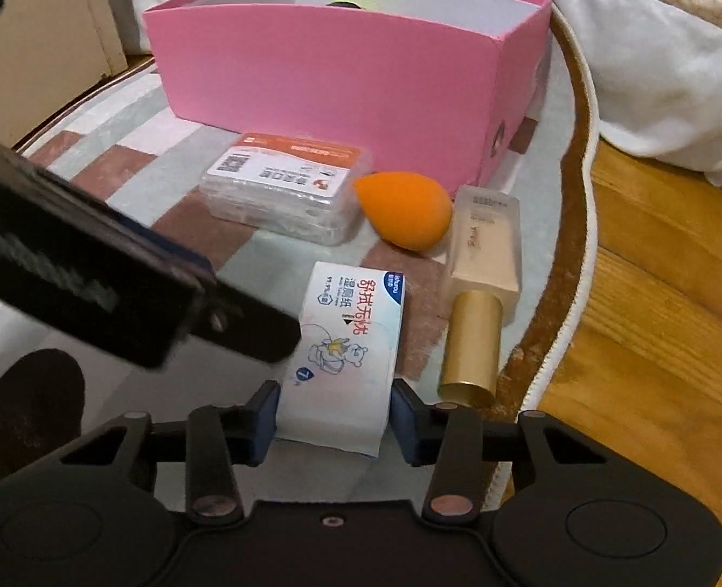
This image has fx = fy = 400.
**Question:** Give me the range from the camera to pixel (508, 126).
**Answer:** Approximately 239 millimeters.

**Question:** Which is farther from the spot the photo was taken from, the pink box @ (338, 66) or the tissue pack @ (346, 352)?
**Answer:** That's the pink box.

**Question:** For the log: distance between the pink box @ (338, 66) and pixel (567, 268)?
**Answer:** 173 millimeters or so.

**Question:** Which is further into the scene, pixel (459, 366) or pixel (251, 285)?
**Answer:** I think pixel (251, 285).

**Question:** What distance separates pixel (550, 422) from the camera?
**Answer:** 85 millimeters from the camera.

**Question:** Is pixel (567, 268) nearer the camera than pixel (624, 453) is?
**Answer:** nope

